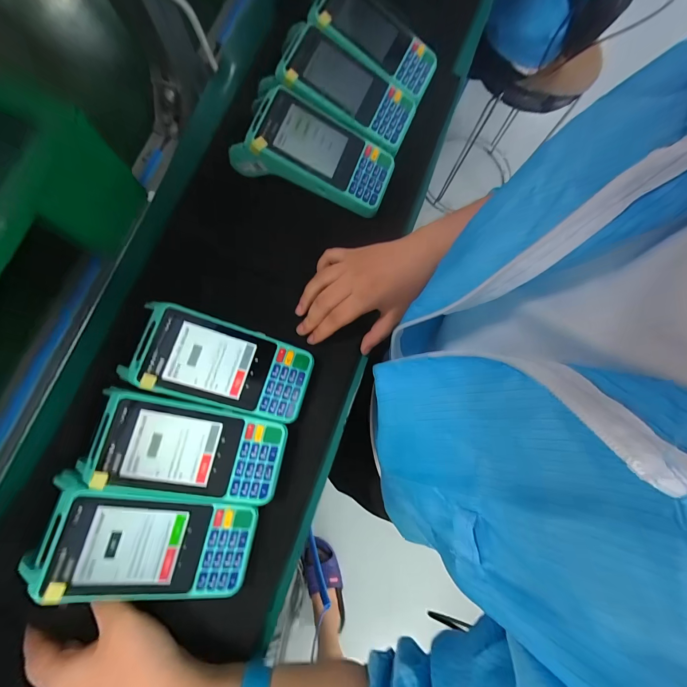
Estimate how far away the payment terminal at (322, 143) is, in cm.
33.0
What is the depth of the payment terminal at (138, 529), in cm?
25.6
